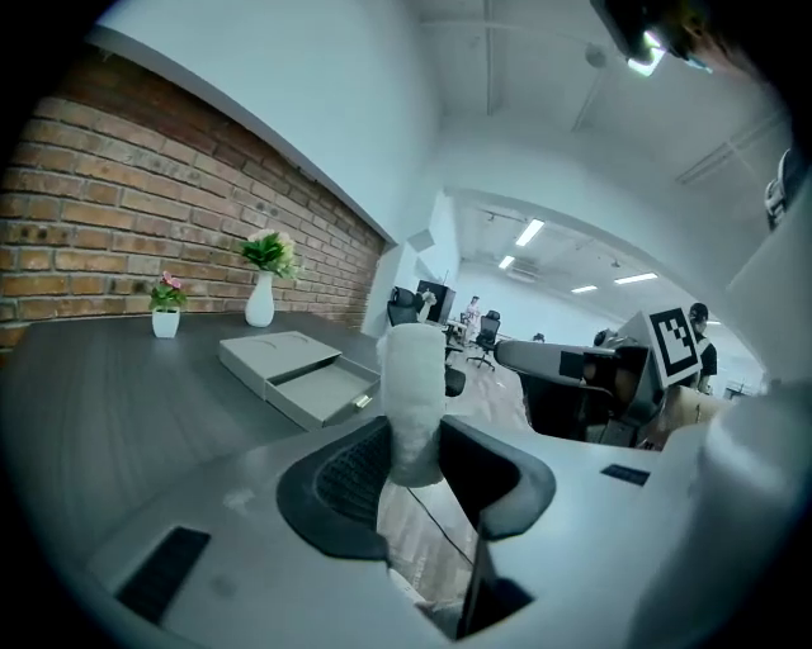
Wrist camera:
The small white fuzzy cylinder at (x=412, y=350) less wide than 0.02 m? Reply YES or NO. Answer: NO
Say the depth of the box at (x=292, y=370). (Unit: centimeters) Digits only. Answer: 34.7
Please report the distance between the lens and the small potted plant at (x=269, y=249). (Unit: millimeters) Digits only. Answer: 527
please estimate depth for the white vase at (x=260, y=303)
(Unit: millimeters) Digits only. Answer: 579
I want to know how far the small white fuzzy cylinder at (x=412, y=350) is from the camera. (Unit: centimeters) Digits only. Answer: 9.4
